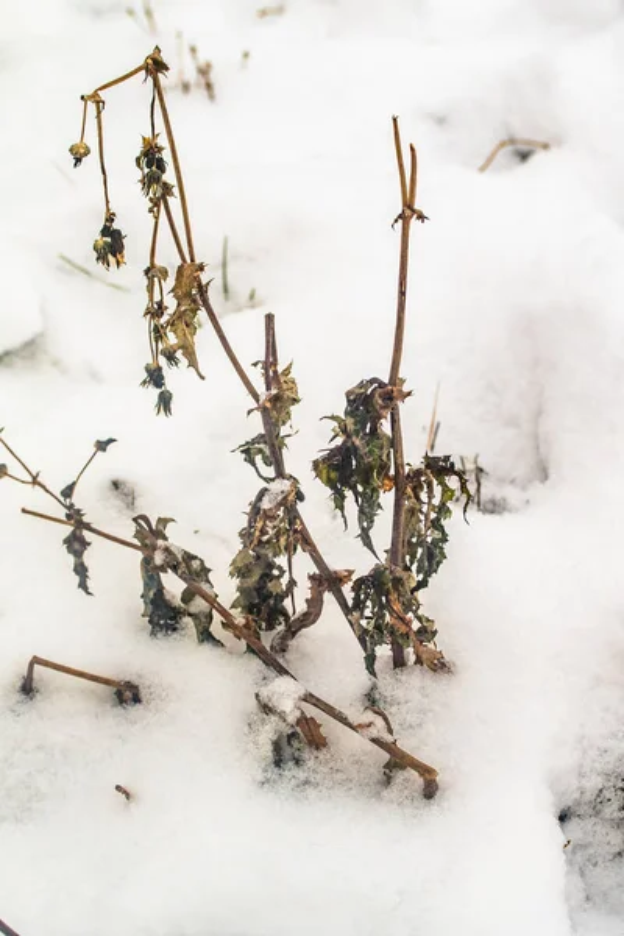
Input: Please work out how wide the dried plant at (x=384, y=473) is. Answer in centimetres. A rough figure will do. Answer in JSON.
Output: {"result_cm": 8}
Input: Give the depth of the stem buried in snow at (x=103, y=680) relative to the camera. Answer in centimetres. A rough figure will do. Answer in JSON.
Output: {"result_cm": 79}
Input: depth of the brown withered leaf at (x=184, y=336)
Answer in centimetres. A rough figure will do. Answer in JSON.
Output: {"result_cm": 65}
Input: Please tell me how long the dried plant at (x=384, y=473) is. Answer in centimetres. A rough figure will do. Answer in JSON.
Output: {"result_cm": 30}
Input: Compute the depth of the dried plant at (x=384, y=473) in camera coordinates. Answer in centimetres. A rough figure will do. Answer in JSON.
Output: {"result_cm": 69}
